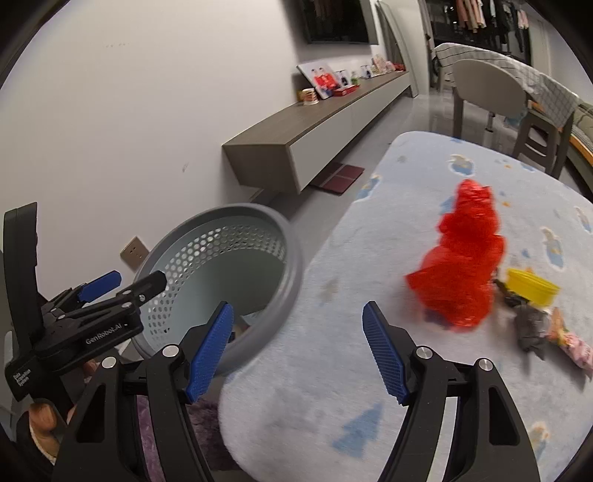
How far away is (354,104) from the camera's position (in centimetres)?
94.6

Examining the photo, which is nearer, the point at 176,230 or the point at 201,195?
the point at 176,230

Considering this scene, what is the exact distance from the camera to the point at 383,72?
5.209 feet

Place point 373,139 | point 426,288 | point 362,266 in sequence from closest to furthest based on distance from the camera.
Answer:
1. point 426,288
2. point 362,266
3. point 373,139

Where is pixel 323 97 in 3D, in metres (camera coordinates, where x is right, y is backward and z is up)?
(0.135, -0.985, 0.811)

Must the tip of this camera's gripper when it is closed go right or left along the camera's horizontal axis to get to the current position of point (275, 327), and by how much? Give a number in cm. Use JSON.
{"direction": "left", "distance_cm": 2.2}

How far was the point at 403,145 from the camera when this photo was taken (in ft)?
1.342

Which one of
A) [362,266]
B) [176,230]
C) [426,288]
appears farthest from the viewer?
[176,230]

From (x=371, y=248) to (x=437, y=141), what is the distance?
368 millimetres

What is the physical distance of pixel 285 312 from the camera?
21.7 cm

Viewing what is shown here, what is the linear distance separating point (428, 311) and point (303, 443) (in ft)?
0.555

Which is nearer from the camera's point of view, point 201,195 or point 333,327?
point 333,327

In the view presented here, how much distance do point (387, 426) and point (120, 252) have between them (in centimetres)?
80.8

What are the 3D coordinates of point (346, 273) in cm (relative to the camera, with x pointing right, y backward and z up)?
(5.3, -24.4, -2.3)

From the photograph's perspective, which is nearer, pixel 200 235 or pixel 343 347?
pixel 343 347

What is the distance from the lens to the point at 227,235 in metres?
0.383

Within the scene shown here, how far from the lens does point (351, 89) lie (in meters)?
1.055

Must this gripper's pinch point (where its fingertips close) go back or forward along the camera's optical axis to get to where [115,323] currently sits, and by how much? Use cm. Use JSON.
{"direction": "back", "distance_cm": 2.9}

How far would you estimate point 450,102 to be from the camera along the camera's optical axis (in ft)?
6.762

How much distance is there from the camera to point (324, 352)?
0.193m

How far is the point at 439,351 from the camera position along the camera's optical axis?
0.166 meters

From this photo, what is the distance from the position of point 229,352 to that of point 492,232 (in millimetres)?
256

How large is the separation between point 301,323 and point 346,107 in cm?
102.3

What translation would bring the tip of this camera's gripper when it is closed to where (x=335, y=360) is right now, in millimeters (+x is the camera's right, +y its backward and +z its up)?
(33, -57, -60)

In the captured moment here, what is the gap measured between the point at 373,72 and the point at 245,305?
2.140m

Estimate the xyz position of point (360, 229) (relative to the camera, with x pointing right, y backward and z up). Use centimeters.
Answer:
(7.9, -28.2, 3.0)

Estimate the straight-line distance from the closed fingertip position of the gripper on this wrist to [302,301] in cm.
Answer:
10.5
